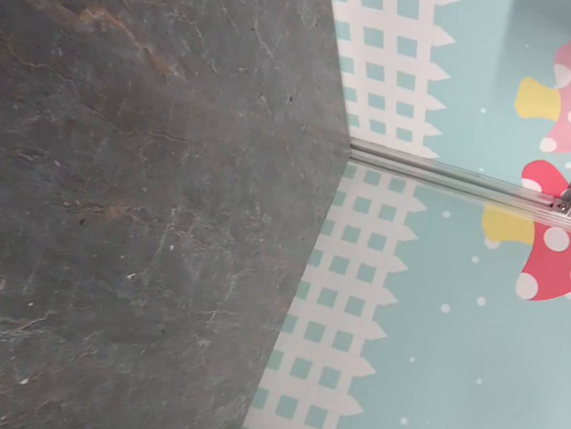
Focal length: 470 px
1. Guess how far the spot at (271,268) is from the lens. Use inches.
about 25.5 in
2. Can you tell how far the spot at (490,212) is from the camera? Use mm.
about 811 mm
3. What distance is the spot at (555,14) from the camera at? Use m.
about 0.527 m
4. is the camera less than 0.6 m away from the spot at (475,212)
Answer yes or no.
no
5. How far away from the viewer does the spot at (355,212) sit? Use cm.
about 87.0 cm
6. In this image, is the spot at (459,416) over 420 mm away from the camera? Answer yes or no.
yes
